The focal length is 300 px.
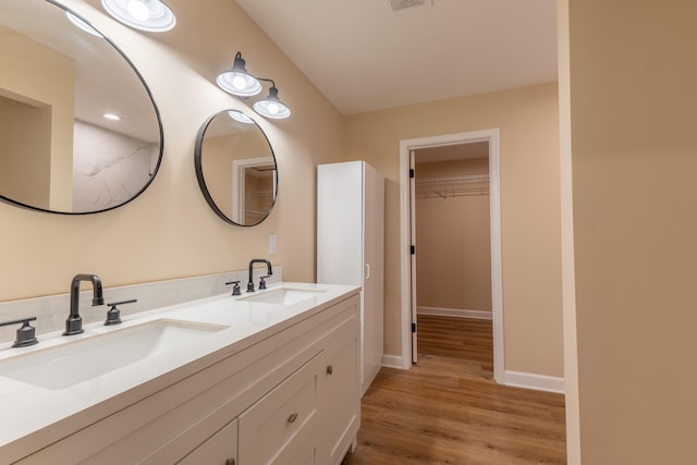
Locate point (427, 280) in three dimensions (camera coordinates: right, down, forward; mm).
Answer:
(1272, 772, 4805)

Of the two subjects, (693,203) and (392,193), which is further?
(392,193)

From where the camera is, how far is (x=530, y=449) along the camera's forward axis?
5.64 ft

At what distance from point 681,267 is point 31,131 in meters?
2.00

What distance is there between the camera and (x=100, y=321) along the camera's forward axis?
3.23 feet

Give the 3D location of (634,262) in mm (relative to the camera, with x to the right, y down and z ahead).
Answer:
(924, 99, 964)

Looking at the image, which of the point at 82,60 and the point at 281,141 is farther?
the point at 281,141

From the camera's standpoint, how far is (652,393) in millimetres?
950

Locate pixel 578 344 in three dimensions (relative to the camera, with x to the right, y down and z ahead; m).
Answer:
(0.77, 0.38, 1.00)

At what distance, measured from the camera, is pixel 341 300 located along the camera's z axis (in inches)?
57.3

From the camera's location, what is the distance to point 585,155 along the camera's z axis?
3.29 feet

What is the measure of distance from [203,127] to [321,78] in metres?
1.35

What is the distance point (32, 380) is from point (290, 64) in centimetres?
219

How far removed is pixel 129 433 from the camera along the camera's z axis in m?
0.55

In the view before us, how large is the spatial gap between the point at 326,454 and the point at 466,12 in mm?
2416

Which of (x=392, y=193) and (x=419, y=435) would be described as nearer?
(x=419, y=435)

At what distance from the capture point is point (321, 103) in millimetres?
2674

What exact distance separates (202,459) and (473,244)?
14.6 ft

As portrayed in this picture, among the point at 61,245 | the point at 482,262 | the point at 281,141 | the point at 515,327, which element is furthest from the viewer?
the point at 482,262

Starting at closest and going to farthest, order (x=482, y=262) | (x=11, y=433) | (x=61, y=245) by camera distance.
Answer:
(x=11, y=433) < (x=61, y=245) < (x=482, y=262)

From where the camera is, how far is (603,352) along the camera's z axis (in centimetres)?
98

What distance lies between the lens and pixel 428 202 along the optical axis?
482cm

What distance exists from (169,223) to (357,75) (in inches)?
73.2
